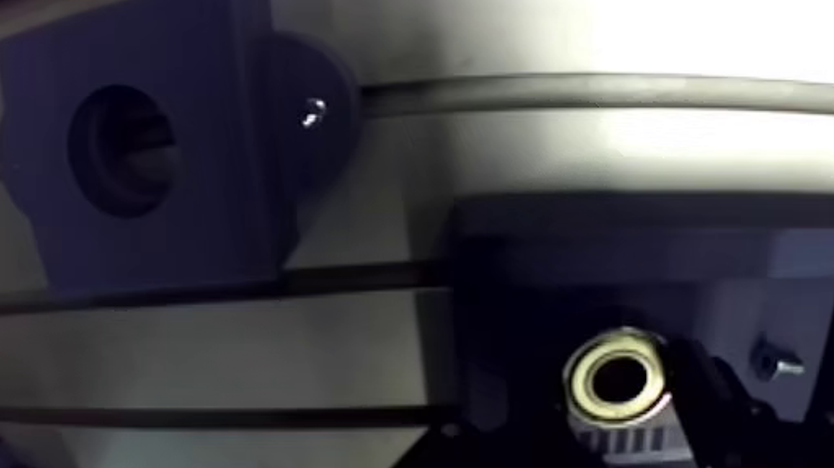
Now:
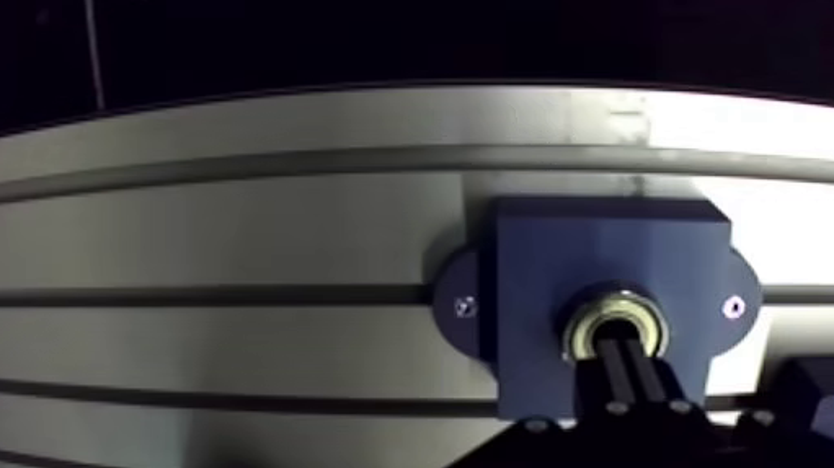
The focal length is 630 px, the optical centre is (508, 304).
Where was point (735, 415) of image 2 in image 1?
[397, 297]
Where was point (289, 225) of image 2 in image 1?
out of view
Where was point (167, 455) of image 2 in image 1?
out of view
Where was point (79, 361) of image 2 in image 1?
out of view
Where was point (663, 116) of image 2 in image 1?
out of view
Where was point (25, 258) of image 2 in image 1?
out of view
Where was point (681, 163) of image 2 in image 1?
out of view
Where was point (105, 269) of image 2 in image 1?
out of view
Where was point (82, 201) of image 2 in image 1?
out of view
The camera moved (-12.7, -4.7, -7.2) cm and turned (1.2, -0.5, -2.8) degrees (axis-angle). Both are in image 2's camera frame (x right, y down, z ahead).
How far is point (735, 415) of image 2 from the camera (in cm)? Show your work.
In image 1: (397, 297)
Lens distortion: too large to triangulate
Estimated depth ≈ 25.2 cm
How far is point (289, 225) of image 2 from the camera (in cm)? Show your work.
In image 1: out of view, so can't triangulate
Estimated depth ≈ 21.2 cm
